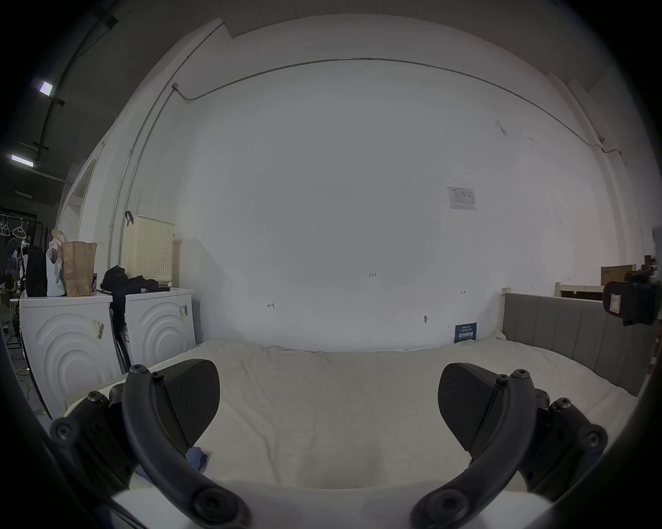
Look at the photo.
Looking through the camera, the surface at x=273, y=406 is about 524 millimetres away.
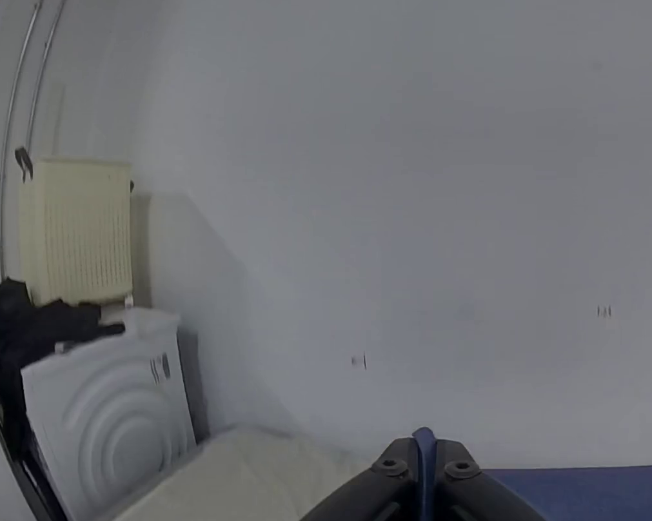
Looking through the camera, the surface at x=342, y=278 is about 1004 millimetres away.
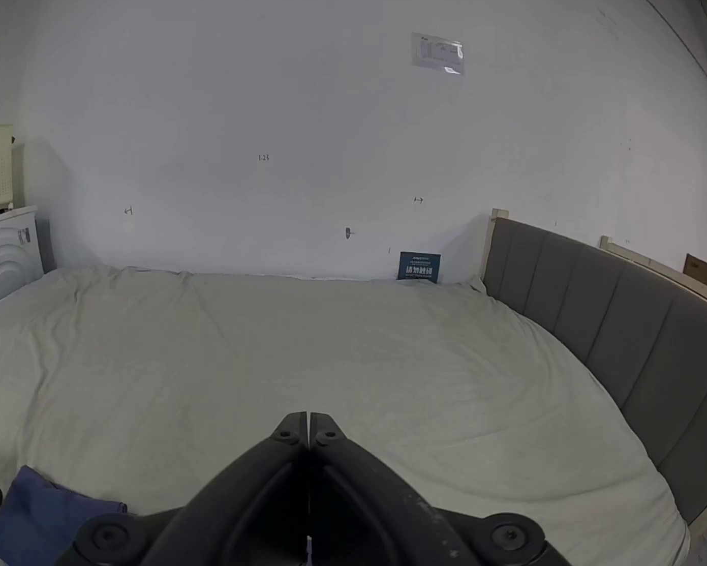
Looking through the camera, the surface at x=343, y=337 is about 684 millimetres away.
